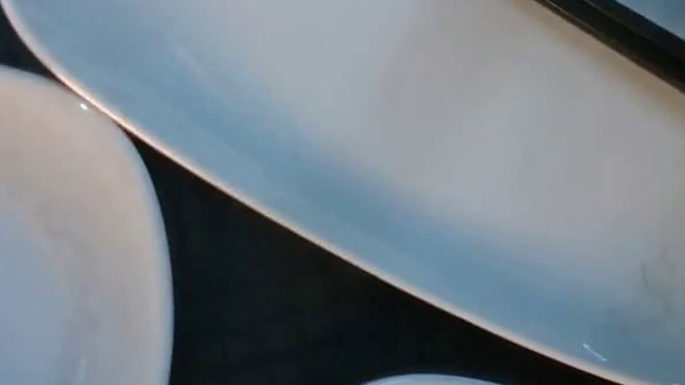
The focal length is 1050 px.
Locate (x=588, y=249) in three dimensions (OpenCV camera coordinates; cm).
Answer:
(6.9, 1.6, 29.3)

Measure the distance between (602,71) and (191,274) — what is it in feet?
0.416

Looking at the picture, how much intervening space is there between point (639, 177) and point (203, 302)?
0.125m

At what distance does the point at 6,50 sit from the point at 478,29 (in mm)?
123

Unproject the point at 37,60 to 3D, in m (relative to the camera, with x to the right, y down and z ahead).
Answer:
(-0.077, -0.034, 0.284)

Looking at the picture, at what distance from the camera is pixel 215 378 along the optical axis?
0.947 feet

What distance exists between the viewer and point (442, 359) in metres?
0.294

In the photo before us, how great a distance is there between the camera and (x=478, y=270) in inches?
11.29

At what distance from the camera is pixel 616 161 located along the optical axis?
0.295 metres

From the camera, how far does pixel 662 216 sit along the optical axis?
0.967ft

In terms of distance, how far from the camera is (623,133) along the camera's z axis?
0.295 meters

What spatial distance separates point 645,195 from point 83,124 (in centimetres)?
15.2

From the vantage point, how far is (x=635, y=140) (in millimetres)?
296

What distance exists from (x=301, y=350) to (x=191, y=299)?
32 millimetres

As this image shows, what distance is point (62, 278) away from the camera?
0.275 metres

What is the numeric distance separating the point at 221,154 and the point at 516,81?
3.28 inches

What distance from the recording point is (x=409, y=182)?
288 millimetres

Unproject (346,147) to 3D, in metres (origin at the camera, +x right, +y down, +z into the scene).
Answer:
(0.001, -0.012, 0.287)
